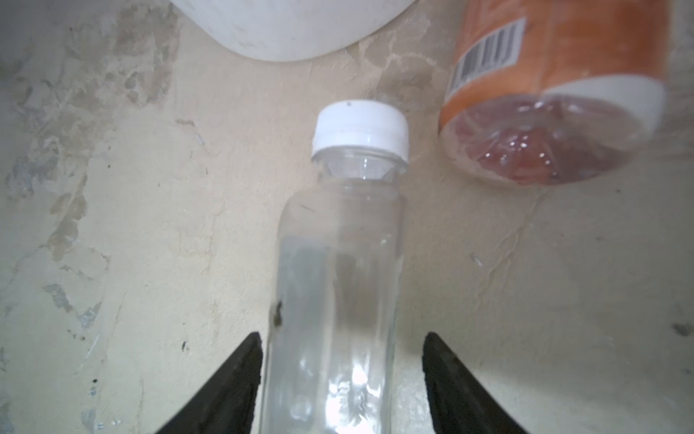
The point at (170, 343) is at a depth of 166 mm.
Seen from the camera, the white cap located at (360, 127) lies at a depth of 86 mm.
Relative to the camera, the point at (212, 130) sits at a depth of 169 mm.
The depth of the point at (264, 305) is 149 mm.
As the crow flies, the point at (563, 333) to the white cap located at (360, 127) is 122 mm.
